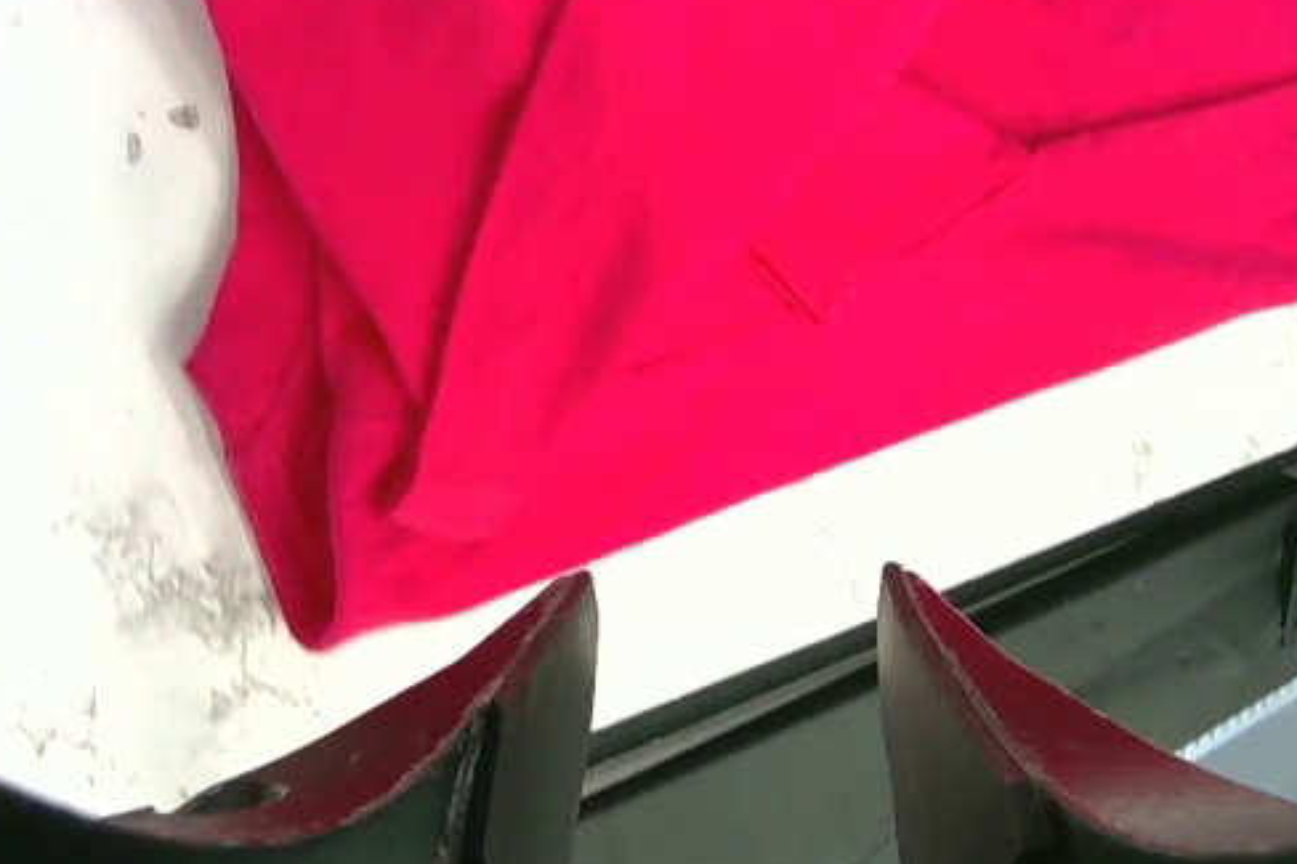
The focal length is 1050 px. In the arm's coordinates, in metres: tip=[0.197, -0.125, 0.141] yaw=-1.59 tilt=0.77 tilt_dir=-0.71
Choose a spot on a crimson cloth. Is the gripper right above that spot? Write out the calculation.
Crimson cloth: pixel (695, 158)
Where the gripper would land: (478, 406)
Offset right in the image: about 0.062 m
Offset up in the image: about 0.054 m
Image right, in the arm's axes = (cos(yaw), sin(yaw)) = (cos(-1.59), sin(-1.59)) = (-0.019, -1.000)
Image up, in the arm's axes = (-sin(yaw), cos(yaw)) = (1.000, -0.019)
Move = offset right * image right + offset up * image up = 0.062 * (-0.019, -1.000) + 0.054 * (1.000, -0.019) = (0.053, -0.063) m
Goal = tip + move = (0.197, -0.125) + (0.053, -0.063) = (0.250, -0.188) m
Distance to move = sqrt(0.053^2 + (-0.063)^2) = 0.082 m
Lined up (within 0.02 m)? 0.082 >= 0.02, so no
